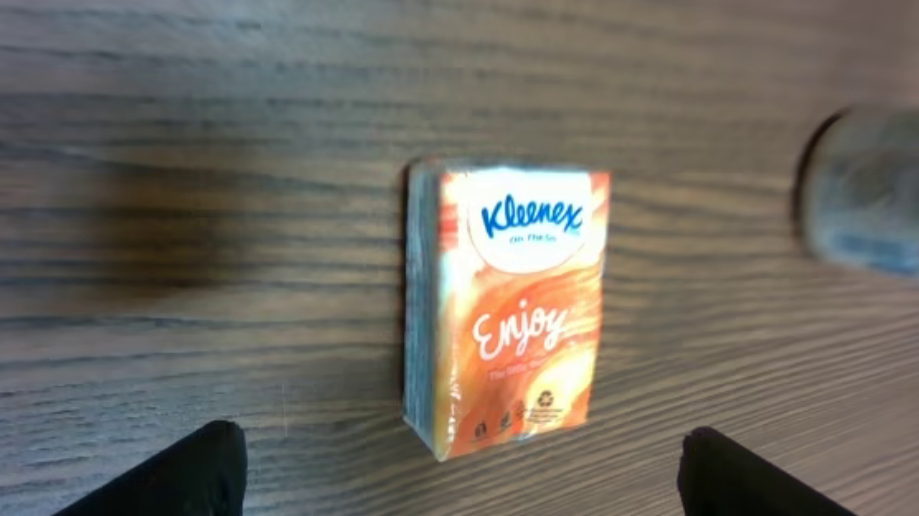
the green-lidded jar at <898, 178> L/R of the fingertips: right
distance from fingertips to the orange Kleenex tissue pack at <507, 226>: 57 mm
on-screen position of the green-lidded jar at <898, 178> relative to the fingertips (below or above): above
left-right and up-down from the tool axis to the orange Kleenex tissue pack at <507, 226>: 10 mm right, then 23 mm up
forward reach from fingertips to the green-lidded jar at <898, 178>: 121 mm
